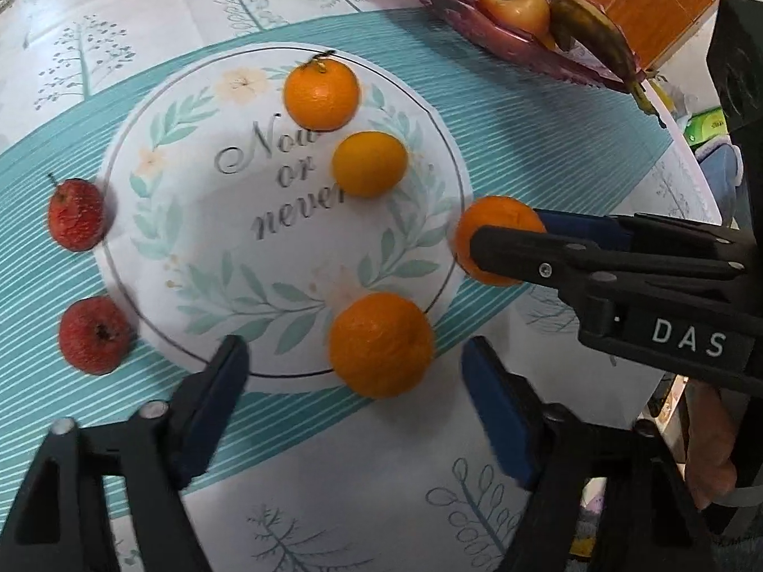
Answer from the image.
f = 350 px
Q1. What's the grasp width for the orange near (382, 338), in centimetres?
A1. 4 cm

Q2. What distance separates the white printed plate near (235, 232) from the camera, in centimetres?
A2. 15 cm

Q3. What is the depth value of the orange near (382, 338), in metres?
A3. 0.11 m

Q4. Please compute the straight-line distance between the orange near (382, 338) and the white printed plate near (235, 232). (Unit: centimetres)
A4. 8 cm

